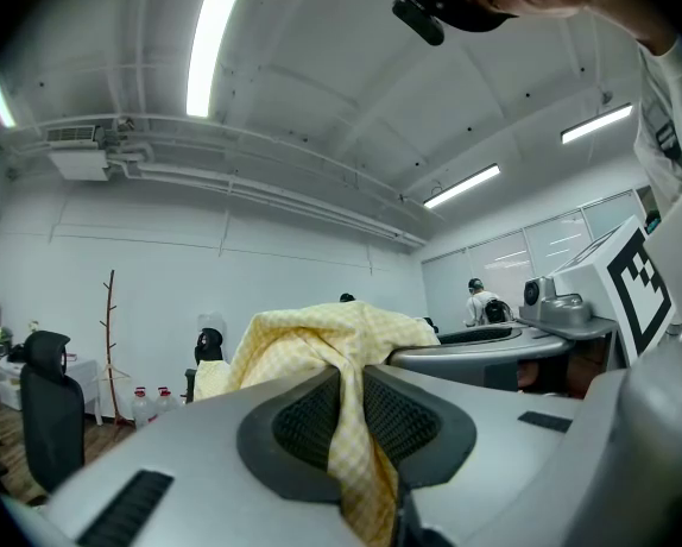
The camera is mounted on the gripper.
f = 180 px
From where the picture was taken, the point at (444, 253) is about 3.35 m away.
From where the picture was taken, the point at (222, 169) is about 2.09 m away.
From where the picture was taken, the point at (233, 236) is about 2.13 m away.
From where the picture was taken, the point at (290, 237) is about 2.58 m away.
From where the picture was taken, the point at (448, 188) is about 2.24 m away.
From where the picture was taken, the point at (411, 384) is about 0.07 m away.
